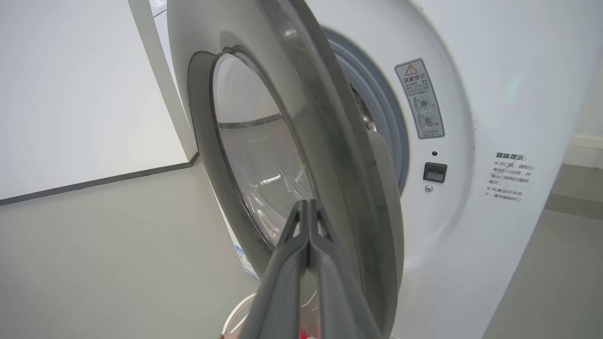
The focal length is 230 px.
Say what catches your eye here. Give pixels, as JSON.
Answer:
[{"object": "white front-loading washing machine", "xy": [494, 71]}, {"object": "plain white wall", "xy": [71, 94]}]

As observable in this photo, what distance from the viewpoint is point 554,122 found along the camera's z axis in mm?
175
